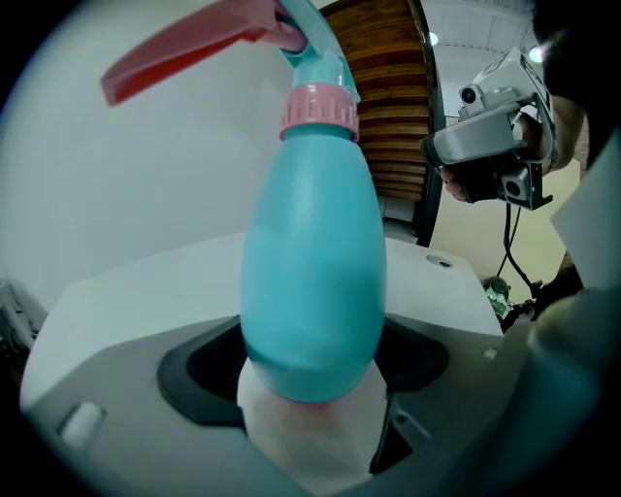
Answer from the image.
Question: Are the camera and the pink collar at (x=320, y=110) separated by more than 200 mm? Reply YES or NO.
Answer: NO

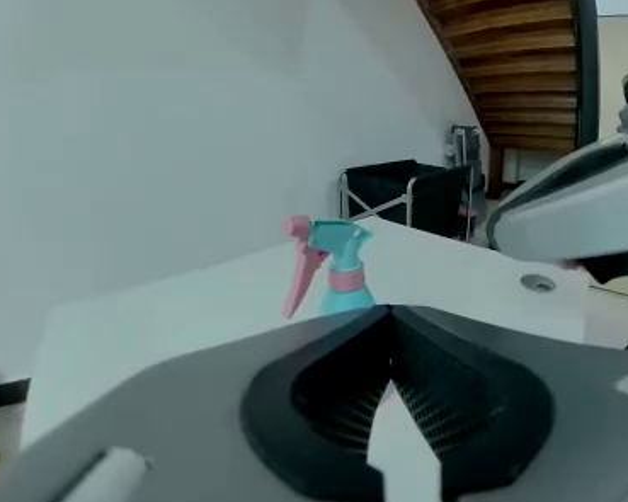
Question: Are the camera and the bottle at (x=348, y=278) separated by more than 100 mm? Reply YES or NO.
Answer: YES

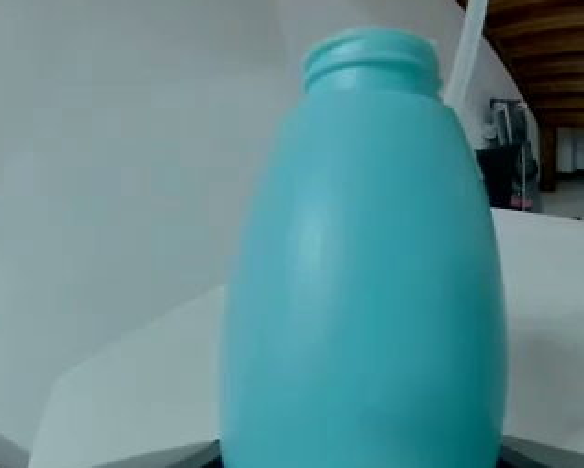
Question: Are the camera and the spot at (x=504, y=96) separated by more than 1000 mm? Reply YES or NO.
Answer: YES

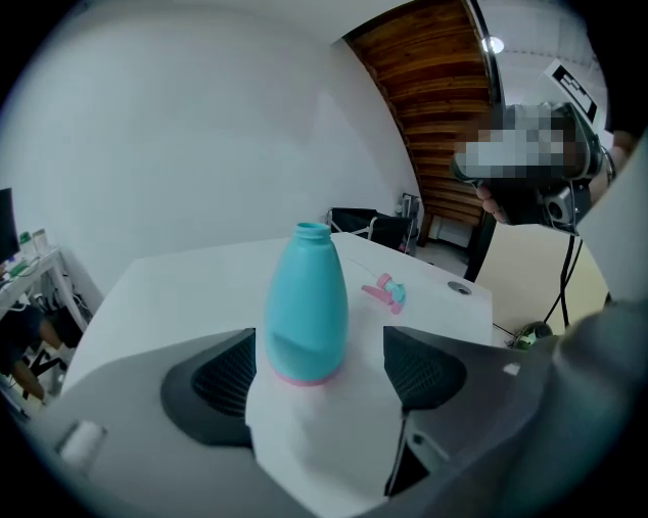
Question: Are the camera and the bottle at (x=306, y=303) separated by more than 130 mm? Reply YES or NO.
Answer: NO

